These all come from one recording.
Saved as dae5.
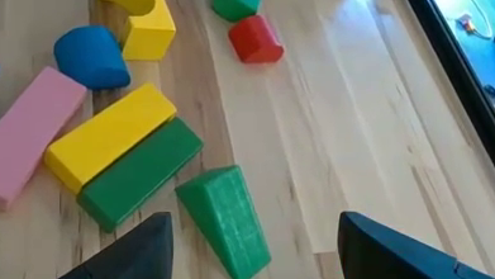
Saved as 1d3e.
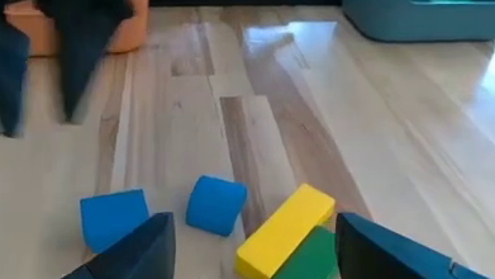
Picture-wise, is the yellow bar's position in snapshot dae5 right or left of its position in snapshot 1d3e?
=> left
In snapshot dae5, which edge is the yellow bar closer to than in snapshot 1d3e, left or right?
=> left
